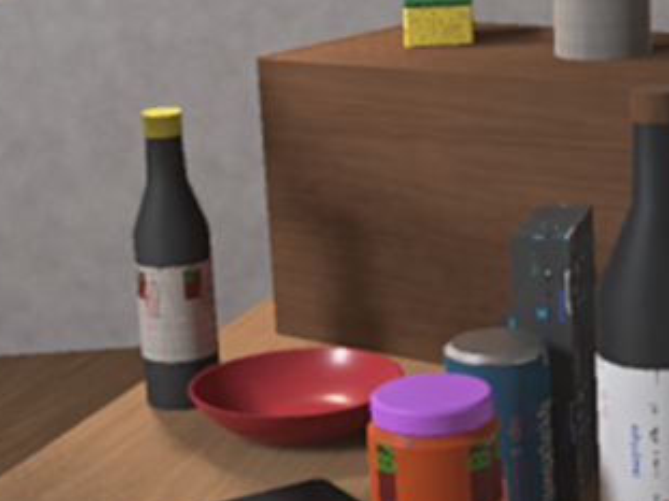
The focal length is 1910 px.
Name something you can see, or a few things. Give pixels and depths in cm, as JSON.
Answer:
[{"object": "bowl", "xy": [293, 392], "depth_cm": 148.9}, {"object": "mug", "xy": [601, 1], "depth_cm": 149.2}]

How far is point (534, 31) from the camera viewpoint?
1682 mm

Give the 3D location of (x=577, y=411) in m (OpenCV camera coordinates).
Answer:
(0.159, 0.106, 1.249)

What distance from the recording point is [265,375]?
4.906ft

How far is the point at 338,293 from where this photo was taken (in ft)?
5.312

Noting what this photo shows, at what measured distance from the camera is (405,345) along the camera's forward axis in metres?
1.584

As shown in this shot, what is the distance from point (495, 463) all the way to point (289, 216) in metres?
0.607

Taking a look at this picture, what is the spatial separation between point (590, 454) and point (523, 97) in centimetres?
29.9

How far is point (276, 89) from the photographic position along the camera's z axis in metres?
1.611

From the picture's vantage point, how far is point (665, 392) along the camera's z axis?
1047 mm

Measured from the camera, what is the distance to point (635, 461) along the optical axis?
41.88 inches

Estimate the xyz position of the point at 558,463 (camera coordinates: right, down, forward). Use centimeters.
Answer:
(14.7, 14.0, 125.3)

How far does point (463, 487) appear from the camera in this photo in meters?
1.047
